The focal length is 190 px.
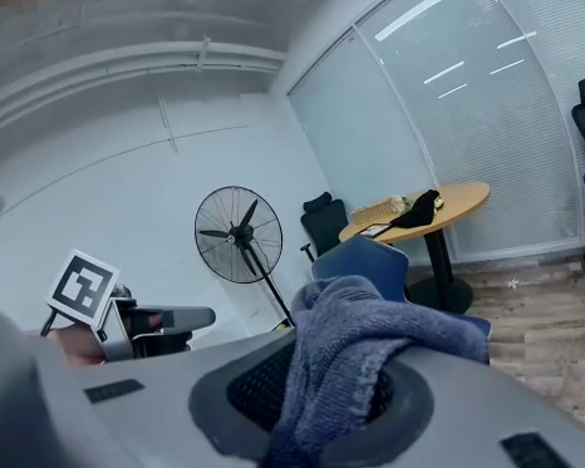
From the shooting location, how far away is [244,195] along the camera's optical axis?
134.6 centimetres

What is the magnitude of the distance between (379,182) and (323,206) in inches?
26.72

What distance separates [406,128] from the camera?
1.222 m

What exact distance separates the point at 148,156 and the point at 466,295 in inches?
106.46

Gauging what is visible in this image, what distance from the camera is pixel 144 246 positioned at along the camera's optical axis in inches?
52.27

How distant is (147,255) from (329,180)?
187.7 cm

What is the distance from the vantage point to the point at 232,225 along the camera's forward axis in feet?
4.702

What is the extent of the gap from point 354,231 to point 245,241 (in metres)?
0.808

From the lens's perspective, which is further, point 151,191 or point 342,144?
point 342,144

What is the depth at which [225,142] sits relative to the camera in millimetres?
1772

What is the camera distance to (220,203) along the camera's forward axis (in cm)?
139.7

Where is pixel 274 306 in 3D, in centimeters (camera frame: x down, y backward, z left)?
(71.4, -181.1, 18.8)

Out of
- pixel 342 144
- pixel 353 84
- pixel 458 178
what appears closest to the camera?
pixel 458 178

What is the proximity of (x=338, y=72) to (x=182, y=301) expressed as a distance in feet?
7.974

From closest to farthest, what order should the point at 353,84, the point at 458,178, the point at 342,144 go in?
1. the point at 458,178
2. the point at 353,84
3. the point at 342,144

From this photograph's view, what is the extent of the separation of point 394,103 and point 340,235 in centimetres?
117.4

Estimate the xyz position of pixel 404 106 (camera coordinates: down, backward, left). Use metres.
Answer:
(-1.017, -1.146, -0.854)

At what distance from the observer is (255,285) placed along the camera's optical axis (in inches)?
68.71

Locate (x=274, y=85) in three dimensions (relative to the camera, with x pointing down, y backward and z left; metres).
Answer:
(-1.845, -2.018, 0.279)

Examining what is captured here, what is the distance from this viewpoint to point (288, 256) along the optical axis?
1.970 meters

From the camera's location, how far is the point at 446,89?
86.4cm

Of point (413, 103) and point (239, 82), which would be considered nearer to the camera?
point (413, 103)

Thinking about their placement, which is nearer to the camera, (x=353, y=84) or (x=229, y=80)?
(x=353, y=84)
